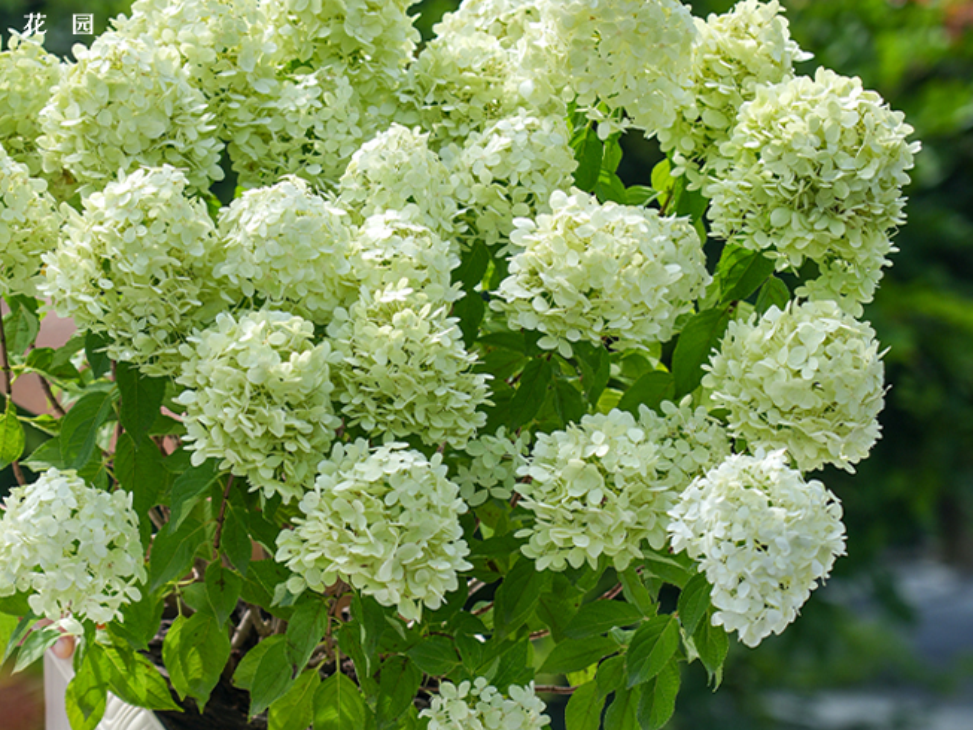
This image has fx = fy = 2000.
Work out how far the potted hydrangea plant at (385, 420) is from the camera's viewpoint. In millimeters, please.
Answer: From the viewpoint of this photo, the potted hydrangea plant at (385, 420) is 1194 millimeters away.
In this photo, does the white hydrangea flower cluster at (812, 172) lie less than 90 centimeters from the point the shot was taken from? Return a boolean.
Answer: false
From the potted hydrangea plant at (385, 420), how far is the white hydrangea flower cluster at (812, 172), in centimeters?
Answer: Measured in 3D, the distance from the potted hydrangea plant at (385, 420) to the white hydrangea flower cluster at (812, 172) is 30.5 centimeters.
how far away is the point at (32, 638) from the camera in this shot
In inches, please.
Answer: The distance from the camera to the point at (32, 638) is 51.3 inches.
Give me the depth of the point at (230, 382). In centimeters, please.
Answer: The point at (230, 382) appears at a camera distance of 116.4 centimeters.
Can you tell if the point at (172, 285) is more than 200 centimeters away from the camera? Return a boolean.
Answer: false
